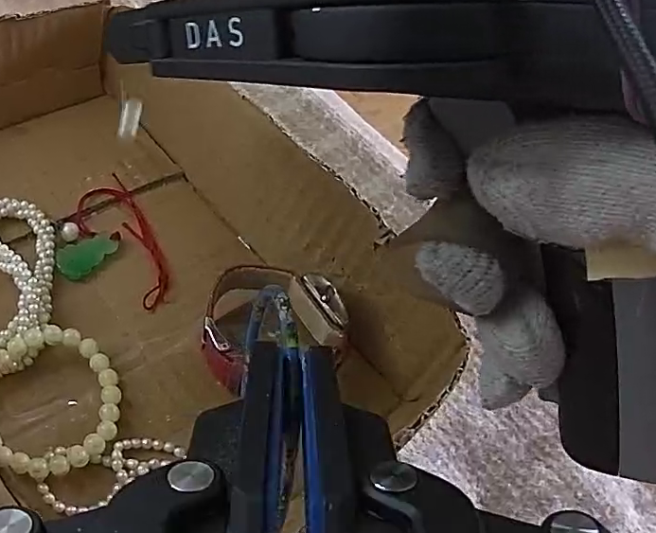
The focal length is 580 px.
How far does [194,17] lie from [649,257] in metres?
0.10

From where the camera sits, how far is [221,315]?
0.25m

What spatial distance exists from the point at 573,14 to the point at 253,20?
54mm

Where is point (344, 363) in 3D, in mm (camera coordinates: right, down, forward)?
(7, 43, 256)

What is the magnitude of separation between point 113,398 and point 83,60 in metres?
0.20

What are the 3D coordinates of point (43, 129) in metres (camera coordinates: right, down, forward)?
(-0.155, -0.073, 0.285)

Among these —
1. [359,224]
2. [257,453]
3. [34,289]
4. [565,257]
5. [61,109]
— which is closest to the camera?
[257,453]

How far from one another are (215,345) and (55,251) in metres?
0.09

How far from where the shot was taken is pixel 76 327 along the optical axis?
225 mm

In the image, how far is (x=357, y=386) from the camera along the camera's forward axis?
25.0cm

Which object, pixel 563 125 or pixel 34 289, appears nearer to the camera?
pixel 563 125

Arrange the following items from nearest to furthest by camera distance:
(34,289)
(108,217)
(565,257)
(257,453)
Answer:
1. (257,453)
2. (565,257)
3. (34,289)
4. (108,217)

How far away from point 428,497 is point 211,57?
0.278ft

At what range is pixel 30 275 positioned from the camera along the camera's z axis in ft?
0.69

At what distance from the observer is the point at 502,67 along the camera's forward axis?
8.7cm

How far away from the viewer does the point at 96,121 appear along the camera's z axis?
0.984ft

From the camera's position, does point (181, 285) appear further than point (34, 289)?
Yes

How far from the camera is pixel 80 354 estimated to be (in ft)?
0.71

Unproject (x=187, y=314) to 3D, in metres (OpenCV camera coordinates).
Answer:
(-0.060, 0.021, 0.248)

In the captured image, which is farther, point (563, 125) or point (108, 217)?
point (108, 217)

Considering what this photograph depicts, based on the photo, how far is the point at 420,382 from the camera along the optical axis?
0.779 feet

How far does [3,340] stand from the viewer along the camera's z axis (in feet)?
0.65

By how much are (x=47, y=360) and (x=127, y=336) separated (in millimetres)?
35
